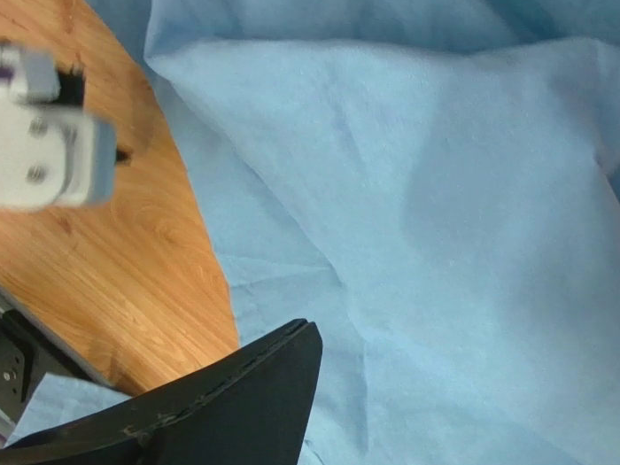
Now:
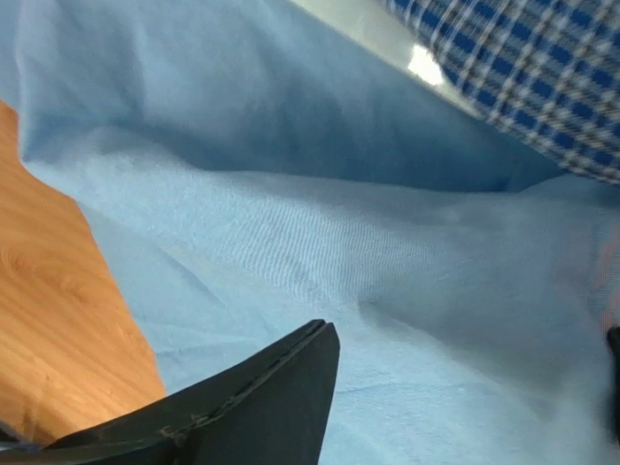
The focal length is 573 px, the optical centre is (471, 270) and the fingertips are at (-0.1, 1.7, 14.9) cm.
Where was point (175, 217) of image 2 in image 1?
[252, 77]
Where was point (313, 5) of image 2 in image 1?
out of view
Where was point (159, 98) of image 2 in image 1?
[257, 16]
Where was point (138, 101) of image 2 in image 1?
[239, 19]
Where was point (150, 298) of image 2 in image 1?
[230, 231]
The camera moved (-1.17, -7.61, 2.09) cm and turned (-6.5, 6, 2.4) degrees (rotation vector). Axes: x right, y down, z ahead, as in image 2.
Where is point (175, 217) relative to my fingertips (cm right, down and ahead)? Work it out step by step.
In image 1: (252, 77)
Lens distortion: small
With the camera's turn undone = (252, 77) rotated by (6.5, -6, -2.4) degrees = (157, 1)
Disparity in y = 1 - 217 = -216 px
Pixels from centre = 1 - 270 = -269 px
Depth = (focal length * move down - pixels from centre * move ahead) / disparity = (573 * (-7.61) - (-269) * 2.09) / (-216) = (-4360.53 - (-562.21)) / (-216) = -3798.32 / (-216) = 17.6 cm
Right of the camera = (x - centre x) * depth / focal length = (175 - 471) * 17.6 / 573 = -9.1 cm
Down from the camera = (y - centre y) * depth / focal length = (217 - 270) * 17.6 / 573 = -1.6 cm
From the fingertips = (right, down, depth) - fingertips = (-9.1, -1.6, 17.6) - (-0.1, 1.7, 14.9) = (-9.0, -3.3, 2.7) cm
Between the fingers? no
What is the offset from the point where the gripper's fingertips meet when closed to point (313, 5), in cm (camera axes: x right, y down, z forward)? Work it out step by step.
In image 1: out of view, so can't triangulate
Depth ~ 20.4 cm
Right of the camera = (x - centre x) * depth / focal length = (313 - 471) * 20.4 / 573 = -5.6 cm
Down from the camera = (y - centre y) * depth / focal length = (5 - 270) * 20.4 / 573 = -9.4 cm
From the fingertips = (right, down, depth) - fingertips = (-5.6, -9.4, 20.4) - (-0.1, 1.7, 14.9) = (-5.5, -11.1, 5.5) cm
Between the fingers? no
